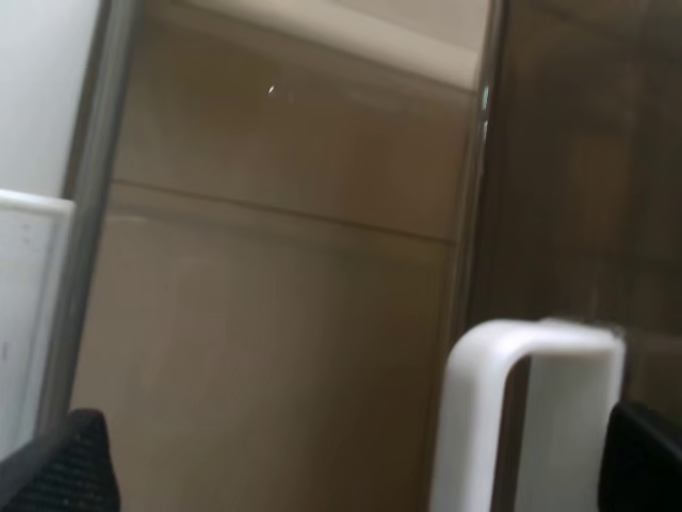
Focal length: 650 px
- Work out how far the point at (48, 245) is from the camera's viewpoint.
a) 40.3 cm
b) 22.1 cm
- b
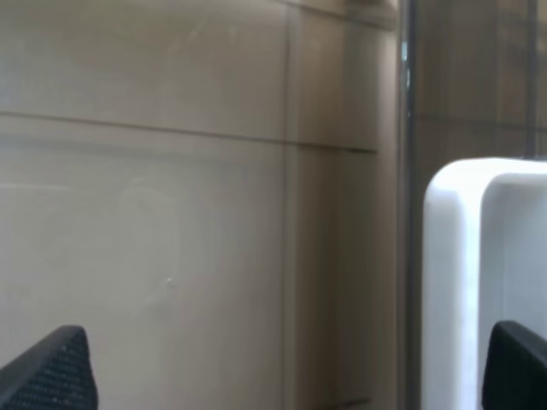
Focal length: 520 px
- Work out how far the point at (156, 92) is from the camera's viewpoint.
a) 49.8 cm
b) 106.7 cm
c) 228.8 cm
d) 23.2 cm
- d
